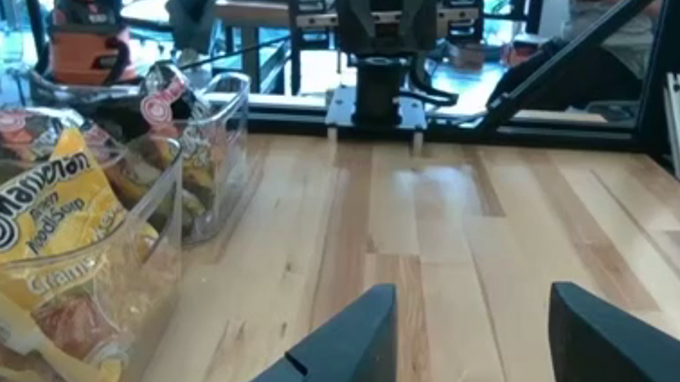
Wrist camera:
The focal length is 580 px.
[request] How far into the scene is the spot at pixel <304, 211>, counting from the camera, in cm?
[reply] Close to 55.6 centimeters.
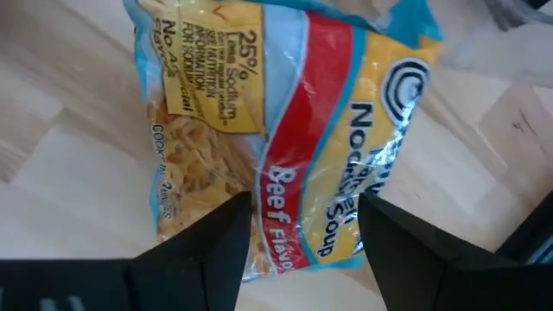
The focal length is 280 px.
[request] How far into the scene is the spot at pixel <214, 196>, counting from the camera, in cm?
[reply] Close to 10.3 centimeters.
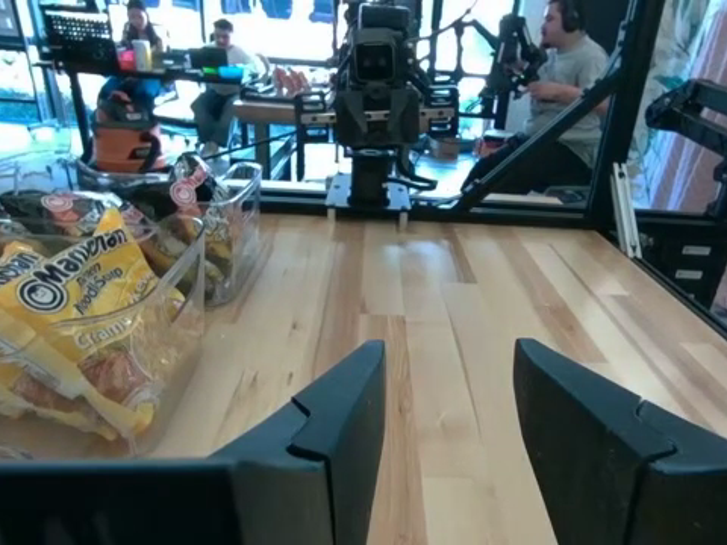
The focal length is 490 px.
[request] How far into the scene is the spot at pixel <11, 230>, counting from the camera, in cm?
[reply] Close to 45.0 centimeters.
